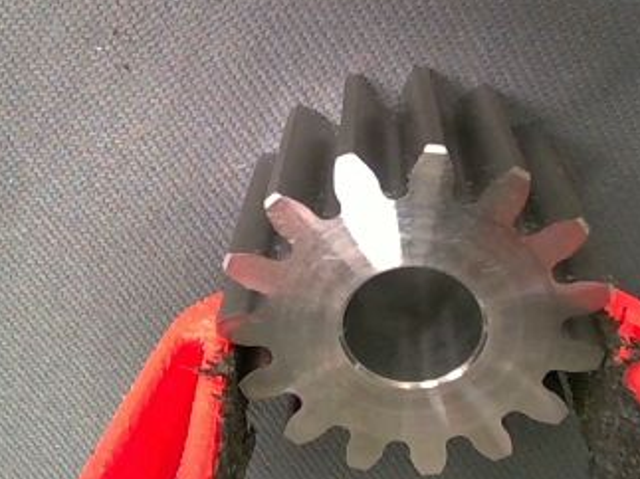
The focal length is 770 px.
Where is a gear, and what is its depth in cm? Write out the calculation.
Location: (411, 315)
Opposite edges: (406, 443), (429, 72)
Apparent size = √((429 - 406)² + (443 - 72)²) = 372 px
Actual size ≈ 4.2 cm
Distance from the camera = focal length × actual size / apparent size = 770 × 4.2 / 372 = 8.7 cm
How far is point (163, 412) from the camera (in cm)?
7.7
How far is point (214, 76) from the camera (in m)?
0.096
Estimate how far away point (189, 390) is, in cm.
8.2
